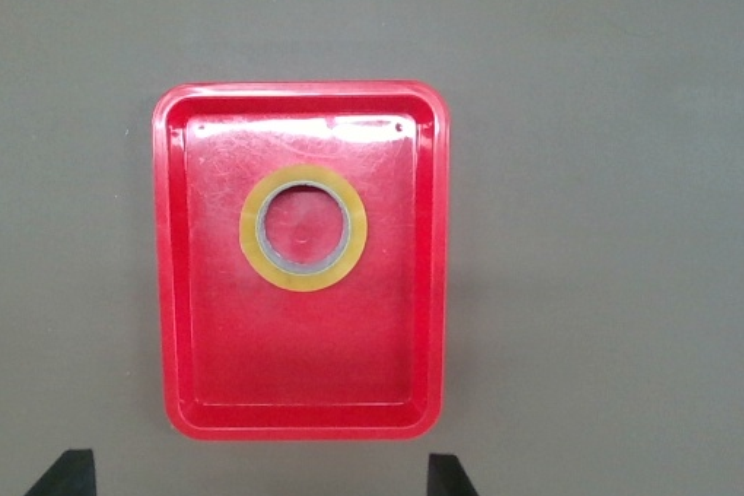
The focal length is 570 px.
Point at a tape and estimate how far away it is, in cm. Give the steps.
Pixel: (289, 274)
Opposite edges: (239, 227), (366, 227)
Size in the image = 366 - 239 = 127 px
Actual size: about 11.1 cm
Depth = focal length * actual size / size in the image = 570 * 11.1 / 127 = 49.8 cm
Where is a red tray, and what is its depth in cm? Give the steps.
Pixel: (302, 194)
Opposite edges: (300, 83), (300, 438)
Size in the image = 438 - 83 = 355 px
Actual size: about 32.9 cm
Depth = focal length * actual size / size in the image = 570 * 32.9 / 355 = 52.8 cm
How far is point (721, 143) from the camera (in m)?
0.525
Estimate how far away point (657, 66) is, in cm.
51.7
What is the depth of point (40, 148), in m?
0.536
